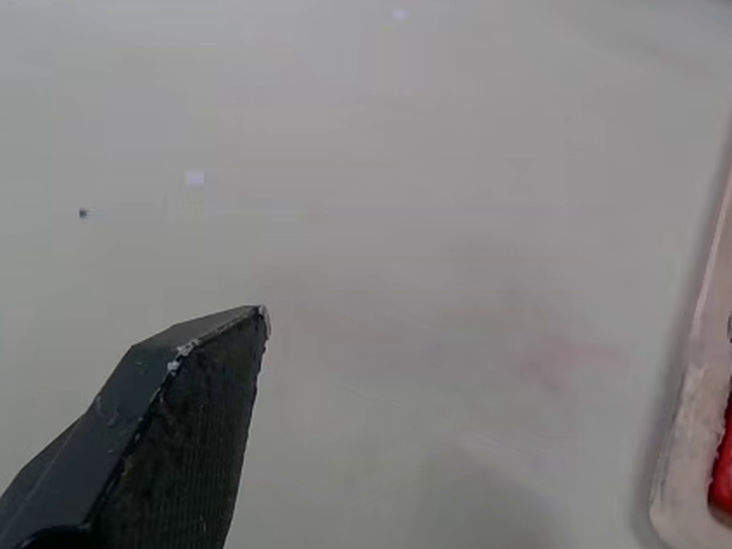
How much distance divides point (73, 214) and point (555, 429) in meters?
0.116

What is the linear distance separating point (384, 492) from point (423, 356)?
1.23 inches

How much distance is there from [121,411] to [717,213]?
160mm

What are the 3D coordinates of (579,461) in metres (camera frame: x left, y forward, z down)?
(-0.042, 0.129, 0.037)

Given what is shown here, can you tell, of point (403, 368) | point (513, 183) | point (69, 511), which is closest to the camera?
point (69, 511)

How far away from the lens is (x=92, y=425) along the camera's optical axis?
69 millimetres

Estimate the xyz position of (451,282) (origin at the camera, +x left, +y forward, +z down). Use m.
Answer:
(-0.020, 0.156, 0.002)

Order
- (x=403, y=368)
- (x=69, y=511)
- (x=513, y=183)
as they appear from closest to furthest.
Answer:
(x=69, y=511), (x=403, y=368), (x=513, y=183)

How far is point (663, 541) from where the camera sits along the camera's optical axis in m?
0.121

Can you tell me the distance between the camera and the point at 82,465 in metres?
0.065

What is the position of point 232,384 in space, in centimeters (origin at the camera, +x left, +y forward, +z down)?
(1.7, 9.1, 1.4)

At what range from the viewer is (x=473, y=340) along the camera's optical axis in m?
0.146

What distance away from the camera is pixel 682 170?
0.602 ft

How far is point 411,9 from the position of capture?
0.223 meters

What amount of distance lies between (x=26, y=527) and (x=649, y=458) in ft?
0.368

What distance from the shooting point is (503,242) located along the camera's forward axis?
164 mm

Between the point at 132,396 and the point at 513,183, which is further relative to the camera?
the point at 513,183

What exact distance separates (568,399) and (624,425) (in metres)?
0.012

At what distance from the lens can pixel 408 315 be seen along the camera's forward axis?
5.90 inches

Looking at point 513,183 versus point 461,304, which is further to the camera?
point 513,183

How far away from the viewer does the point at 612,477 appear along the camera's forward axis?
12.8 cm
